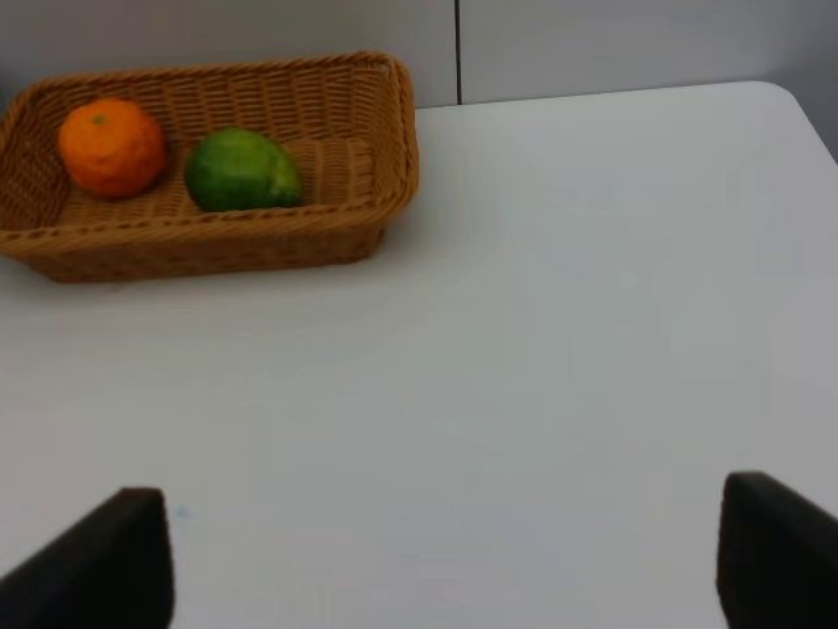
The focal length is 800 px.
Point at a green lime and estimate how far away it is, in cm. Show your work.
Position in the image: (237, 169)
Edge pixels: (185, 172), (295, 164)
Apparent span = sqrt((295 - 185)^2 + (172 - 164)^2) = 110 px
Physical span ≈ 7.6 cm
Depth = focal length * physical span / apparent span = 800 * 7.6 / 110 = 55.3 cm
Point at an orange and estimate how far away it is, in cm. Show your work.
Position in the image: (111, 147)
Edge pixels: (66, 166), (160, 129)
Apparent span = sqrt((160 - 66)^2 + (166 - 129)^2) = 101 px
Physical span ≈ 7.3 cm
Depth = focal length * physical span / apparent span = 800 * 7.3 / 101 = 57.8 cm
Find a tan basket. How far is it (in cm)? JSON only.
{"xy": [338, 112], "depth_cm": 66.2}
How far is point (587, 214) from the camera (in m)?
0.596
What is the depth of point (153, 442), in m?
0.469
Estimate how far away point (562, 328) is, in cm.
51.7
